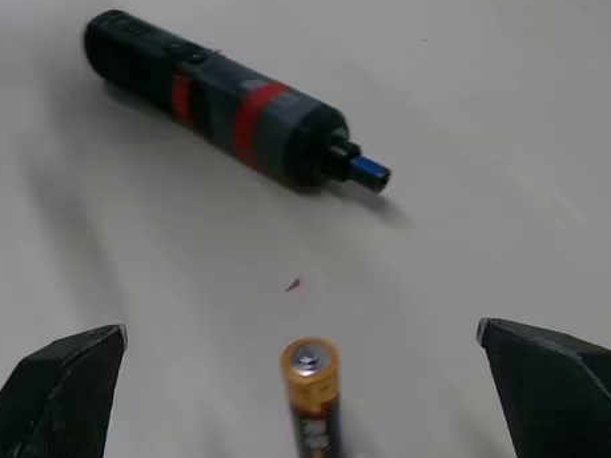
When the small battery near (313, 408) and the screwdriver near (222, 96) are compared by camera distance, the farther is the screwdriver.
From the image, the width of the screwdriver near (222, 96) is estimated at 0.035 meters.
